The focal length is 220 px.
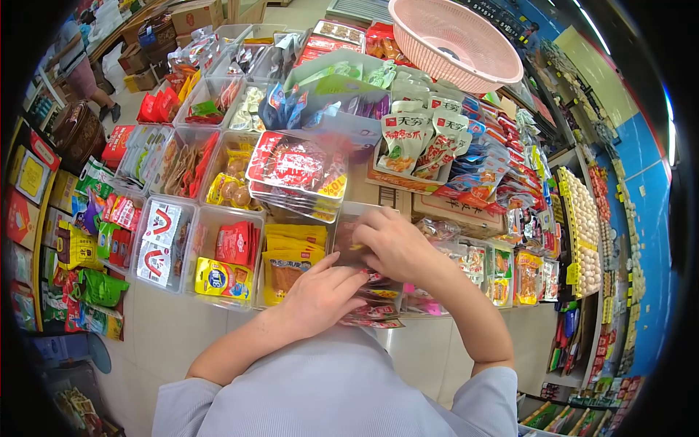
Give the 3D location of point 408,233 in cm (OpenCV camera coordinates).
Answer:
(8.4, 1.6, 29.0)

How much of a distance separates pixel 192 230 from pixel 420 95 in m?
0.496

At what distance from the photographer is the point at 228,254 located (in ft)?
1.456

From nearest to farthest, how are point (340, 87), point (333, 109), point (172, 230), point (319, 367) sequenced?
point (319, 367)
point (333, 109)
point (340, 87)
point (172, 230)

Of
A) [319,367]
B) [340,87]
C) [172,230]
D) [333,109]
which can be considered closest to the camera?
[319,367]

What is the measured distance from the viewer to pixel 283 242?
0.430m

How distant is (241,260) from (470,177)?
48.5cm

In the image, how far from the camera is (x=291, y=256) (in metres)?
0.441

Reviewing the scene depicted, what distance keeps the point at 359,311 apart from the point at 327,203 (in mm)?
182

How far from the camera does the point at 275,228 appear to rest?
1.382ft

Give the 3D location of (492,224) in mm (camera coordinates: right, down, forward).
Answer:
(359, 10, 460)

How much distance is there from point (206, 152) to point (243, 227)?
187 mm

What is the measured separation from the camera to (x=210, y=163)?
42.6cm

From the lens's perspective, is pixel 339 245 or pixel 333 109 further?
pixel 339 245

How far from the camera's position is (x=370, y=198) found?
16.49 inches

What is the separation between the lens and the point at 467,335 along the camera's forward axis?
27.5cm

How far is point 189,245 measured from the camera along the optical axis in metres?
0.371

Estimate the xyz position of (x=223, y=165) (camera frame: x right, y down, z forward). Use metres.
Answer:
(-0.321, -0.146, 0.517)

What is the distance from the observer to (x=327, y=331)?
1.052 ft

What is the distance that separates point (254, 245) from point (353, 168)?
0.806 feet

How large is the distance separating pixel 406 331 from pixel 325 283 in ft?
5.083

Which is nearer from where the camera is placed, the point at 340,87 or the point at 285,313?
the point at 285,313

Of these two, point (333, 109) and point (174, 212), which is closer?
point (333, 109)
